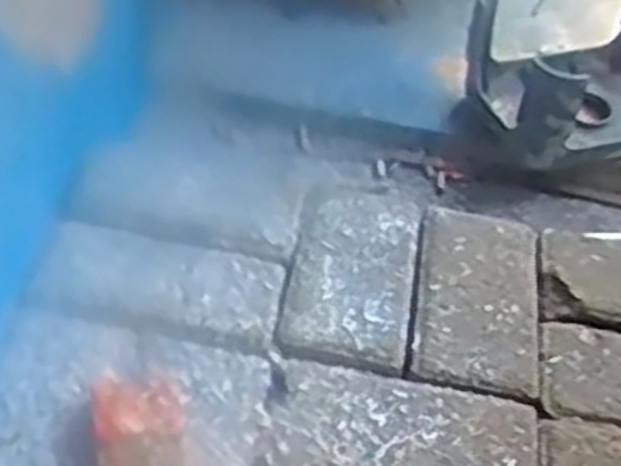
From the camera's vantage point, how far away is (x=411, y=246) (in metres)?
0.979

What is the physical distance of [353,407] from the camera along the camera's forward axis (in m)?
0.837

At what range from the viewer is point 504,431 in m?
0.839

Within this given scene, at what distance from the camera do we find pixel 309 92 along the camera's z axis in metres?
1.245

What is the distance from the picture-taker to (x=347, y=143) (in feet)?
4.086

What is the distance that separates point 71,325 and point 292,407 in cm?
18.4

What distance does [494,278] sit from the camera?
0.960 metres

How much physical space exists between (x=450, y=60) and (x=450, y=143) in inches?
5.50

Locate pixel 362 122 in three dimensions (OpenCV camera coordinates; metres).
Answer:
(0.060, -0.130, 1.262)

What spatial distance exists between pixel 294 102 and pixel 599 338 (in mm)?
472

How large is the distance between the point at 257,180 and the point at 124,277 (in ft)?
0.793

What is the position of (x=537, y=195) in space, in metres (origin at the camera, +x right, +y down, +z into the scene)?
(0.258, -0.043, 1.246)

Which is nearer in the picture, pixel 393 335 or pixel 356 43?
pixel 393 335

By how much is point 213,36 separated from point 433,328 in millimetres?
471

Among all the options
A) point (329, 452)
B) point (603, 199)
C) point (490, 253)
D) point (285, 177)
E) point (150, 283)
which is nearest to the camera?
point (329, 452)

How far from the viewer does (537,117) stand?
45.28 inches

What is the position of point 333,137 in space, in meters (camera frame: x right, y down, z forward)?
(0.027, -0.110, 1.246)

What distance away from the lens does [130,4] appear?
45.52 inches

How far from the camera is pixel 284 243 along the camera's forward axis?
3.141ft

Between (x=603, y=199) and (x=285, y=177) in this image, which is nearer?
(x=285, y=177)

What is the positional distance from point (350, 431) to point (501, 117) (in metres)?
0.582

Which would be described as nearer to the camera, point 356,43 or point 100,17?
point 100,17

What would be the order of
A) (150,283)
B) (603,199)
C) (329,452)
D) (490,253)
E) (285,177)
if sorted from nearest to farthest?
1. (329,452)
2. (150,283)
3. (490,253)
4. (285,177)
5. (603,199)
